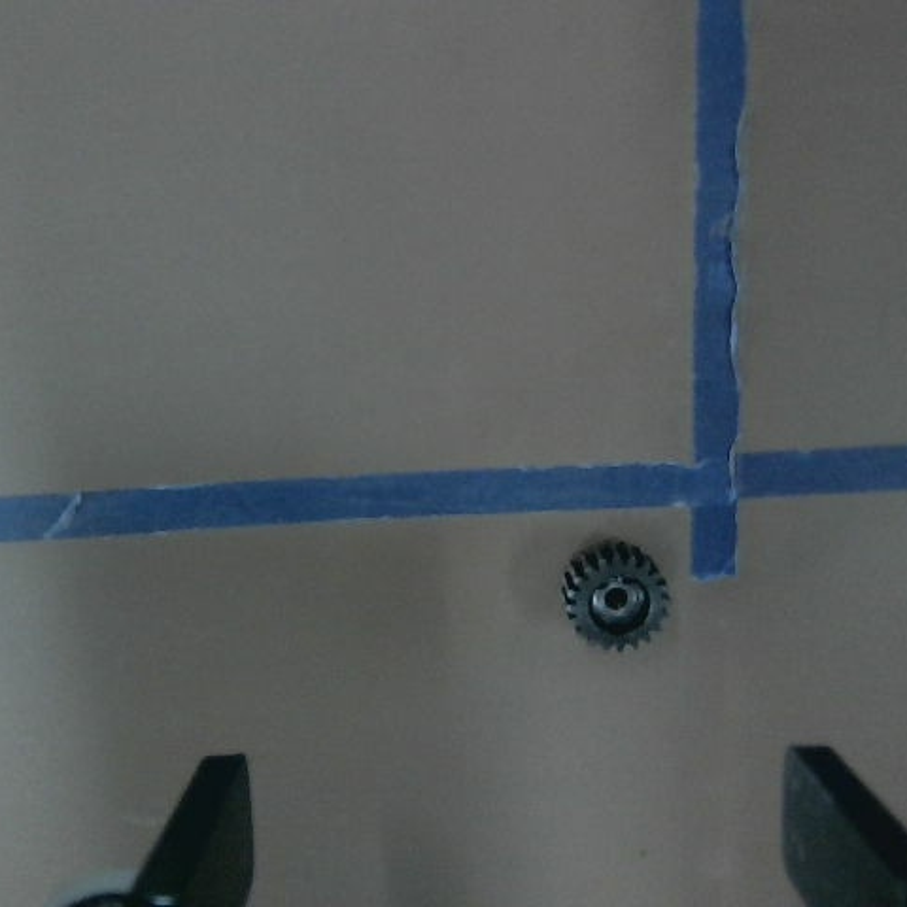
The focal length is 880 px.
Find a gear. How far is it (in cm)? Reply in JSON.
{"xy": [615, 590], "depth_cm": 19.1}
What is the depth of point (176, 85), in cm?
17.3
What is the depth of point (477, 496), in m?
0.19
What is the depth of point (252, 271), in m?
0.18
